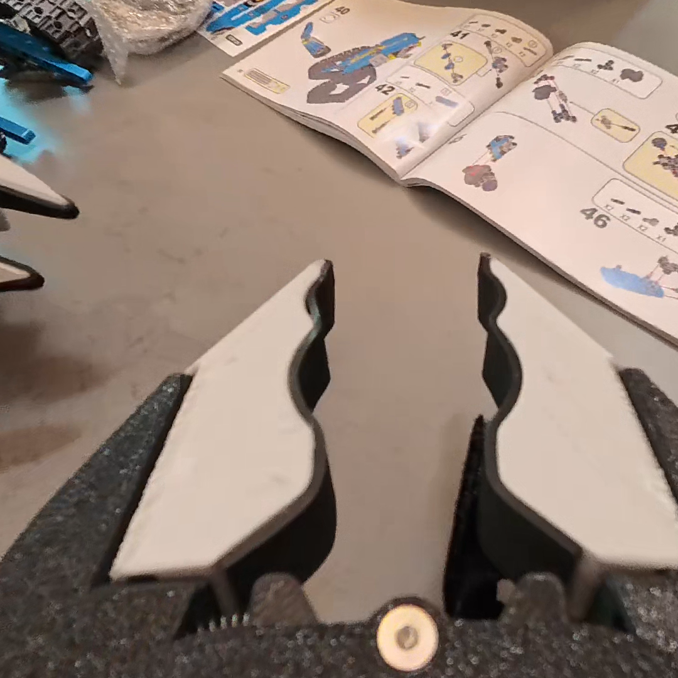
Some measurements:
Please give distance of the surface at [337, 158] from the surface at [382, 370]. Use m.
I get 0.138 metres.
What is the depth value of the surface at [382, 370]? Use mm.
Close to 204 millimetres.
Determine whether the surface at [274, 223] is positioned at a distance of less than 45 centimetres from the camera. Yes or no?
Yes
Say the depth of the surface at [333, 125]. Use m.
0.273 metres from the camera.
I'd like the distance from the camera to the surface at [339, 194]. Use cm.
About 26.4 centimetres.
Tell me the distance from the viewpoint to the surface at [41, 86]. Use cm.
Roughly 42.4 centimetres.
